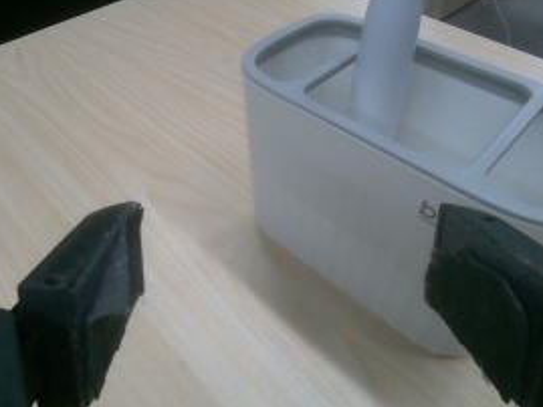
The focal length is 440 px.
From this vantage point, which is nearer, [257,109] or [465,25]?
[257,109]

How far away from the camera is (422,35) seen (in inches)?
17.51

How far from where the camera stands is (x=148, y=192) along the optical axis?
0.972 ft

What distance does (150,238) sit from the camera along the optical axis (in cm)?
27.1

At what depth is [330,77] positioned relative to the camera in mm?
197

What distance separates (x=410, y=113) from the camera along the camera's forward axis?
0.760 feet

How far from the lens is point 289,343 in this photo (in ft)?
0.75

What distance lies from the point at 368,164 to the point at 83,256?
0.400 feet

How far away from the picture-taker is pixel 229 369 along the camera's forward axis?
0.22m

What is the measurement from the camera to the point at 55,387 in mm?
66

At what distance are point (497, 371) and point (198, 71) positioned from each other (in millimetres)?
367

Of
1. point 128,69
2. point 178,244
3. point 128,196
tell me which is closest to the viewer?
point 178,244

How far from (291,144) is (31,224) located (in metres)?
0.19

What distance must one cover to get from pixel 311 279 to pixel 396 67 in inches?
4.87

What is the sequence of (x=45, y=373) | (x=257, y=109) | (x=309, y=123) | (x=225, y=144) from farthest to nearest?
(x=225, y=144)
(x=257, y=109)
(x=309, y=123)
(x=45, y=373)

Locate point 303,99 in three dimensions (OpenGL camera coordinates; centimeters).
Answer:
(1.3, 4.2, -17.7)

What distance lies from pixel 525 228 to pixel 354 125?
6.6cm

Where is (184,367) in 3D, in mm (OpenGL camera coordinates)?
(-44, -83, -218)

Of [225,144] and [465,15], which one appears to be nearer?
[225,144]

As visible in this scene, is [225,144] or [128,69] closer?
[225,144]

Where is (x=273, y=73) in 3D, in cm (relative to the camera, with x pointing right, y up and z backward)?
(0.1, 6.3, -21.3)

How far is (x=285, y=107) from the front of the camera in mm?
182

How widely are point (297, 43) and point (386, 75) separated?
5.4 cm
